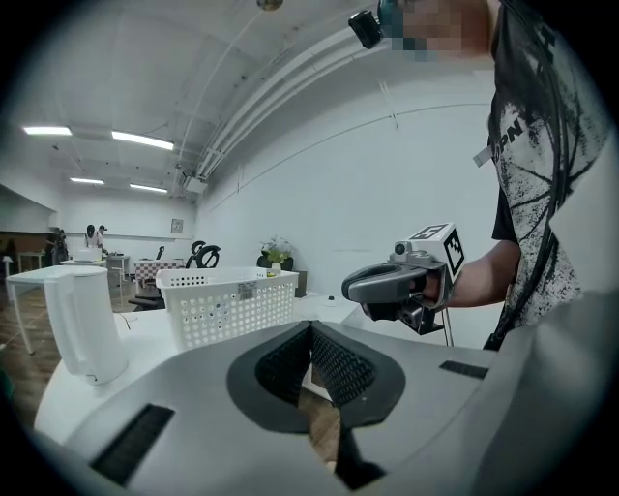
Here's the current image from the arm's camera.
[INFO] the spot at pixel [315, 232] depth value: 1.34 m
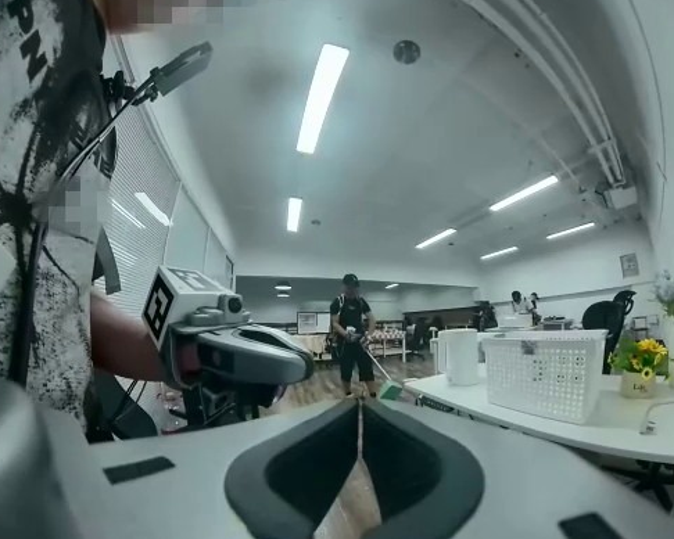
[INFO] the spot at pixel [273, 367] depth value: 0.15 m
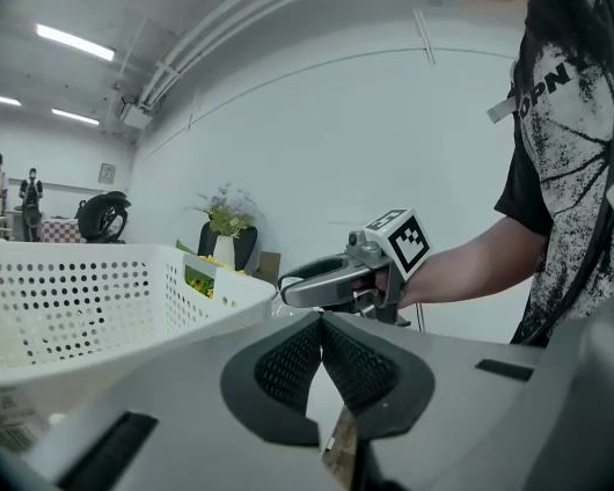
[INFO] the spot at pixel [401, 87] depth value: 0.64 m
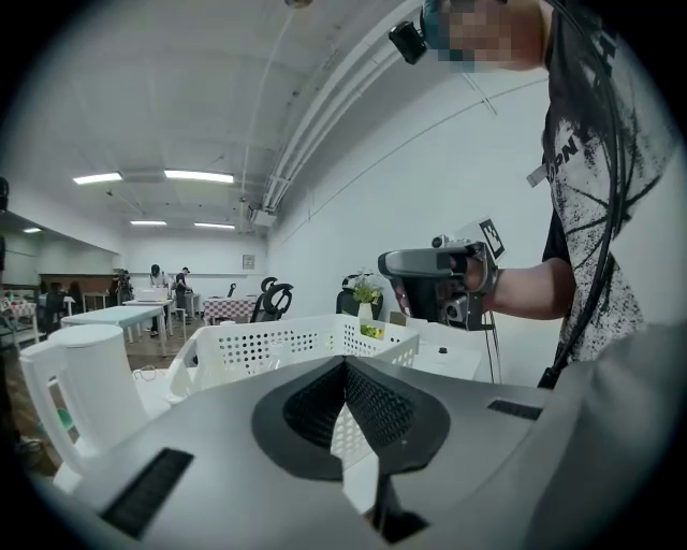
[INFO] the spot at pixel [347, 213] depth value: 1.71 m
